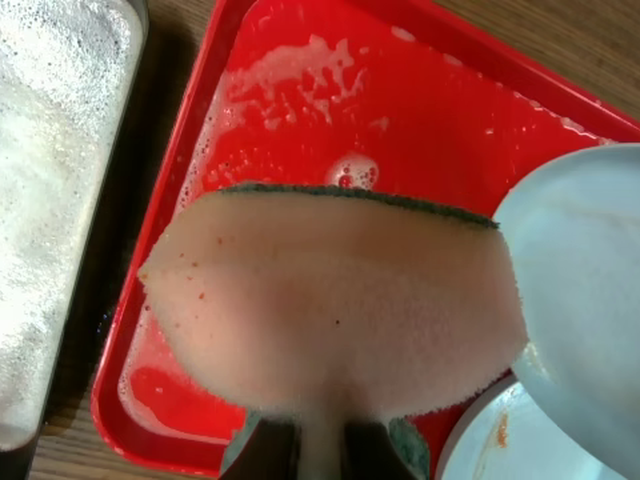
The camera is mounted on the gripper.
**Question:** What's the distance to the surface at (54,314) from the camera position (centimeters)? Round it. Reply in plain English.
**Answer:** From the lens, the surface at (54,314) is about 23 centimeters away.

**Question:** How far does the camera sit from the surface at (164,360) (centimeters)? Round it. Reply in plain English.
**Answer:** The estimated depth of the surface at (164,360) from the camera is 25 centimeters.

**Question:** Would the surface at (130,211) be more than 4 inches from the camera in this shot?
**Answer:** Yep

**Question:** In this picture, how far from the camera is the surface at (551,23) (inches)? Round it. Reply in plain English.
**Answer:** The estimated depth of the surface at (551,23) from the camera is 10 inches.

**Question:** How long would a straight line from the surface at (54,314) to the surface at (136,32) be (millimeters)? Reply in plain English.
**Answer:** The distance from the surface at (54,314) to the surface at (136,32) is 150 millimeters.

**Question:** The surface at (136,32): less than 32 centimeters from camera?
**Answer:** Yep

